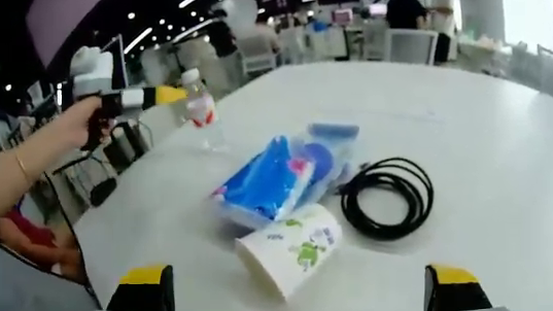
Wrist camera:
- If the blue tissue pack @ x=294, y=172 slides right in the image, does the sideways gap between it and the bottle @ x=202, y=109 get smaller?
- no
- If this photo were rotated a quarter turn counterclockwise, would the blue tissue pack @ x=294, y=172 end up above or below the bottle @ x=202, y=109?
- above
